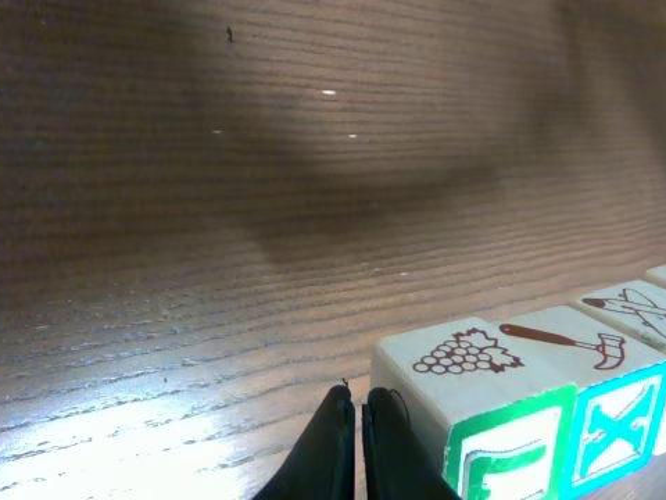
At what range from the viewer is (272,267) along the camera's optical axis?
0.513ft

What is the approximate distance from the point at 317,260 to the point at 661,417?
111 mm

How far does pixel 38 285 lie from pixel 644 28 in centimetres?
34.6

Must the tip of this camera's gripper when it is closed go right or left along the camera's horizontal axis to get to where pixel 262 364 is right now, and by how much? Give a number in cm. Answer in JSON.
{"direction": "left", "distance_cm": 2.9}

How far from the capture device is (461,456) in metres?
0.079

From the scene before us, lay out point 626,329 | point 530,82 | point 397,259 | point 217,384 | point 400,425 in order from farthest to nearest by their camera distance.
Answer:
point 530,82
point 397,259
point 217,384
point 626,329
point 400,425

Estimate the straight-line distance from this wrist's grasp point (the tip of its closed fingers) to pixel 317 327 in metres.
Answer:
0.072

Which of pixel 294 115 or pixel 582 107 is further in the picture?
pixel 582 107

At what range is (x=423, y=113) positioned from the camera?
0.606 ft

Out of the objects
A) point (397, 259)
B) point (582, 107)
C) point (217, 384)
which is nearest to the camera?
point (217, 384)

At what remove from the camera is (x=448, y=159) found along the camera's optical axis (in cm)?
19.4

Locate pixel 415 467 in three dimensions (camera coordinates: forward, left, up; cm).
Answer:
(6.1, -1.1, -3.0)

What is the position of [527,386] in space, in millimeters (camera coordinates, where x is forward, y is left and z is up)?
(84, -38, -26)

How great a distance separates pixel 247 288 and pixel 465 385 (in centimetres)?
8.7

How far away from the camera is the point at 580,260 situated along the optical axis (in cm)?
25.1

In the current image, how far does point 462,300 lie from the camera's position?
202 mm

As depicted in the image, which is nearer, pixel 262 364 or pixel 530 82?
pixel 262 364

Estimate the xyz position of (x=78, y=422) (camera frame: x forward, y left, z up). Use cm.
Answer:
(13.0, 7.1, -4.8)

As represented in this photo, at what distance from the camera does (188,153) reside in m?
0.140

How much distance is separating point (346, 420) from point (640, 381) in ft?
0.216

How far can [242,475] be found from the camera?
0.506ft

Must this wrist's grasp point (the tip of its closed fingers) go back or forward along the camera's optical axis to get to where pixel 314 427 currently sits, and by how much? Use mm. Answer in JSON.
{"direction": "back", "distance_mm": 21}

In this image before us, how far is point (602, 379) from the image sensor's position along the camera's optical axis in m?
0.088

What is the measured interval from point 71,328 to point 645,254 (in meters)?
0.324

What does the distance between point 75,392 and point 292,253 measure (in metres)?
0.076

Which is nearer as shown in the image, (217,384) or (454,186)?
(217,384)

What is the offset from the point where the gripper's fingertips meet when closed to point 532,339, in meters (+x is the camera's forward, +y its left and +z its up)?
(0.008, -0.042, 0.013)
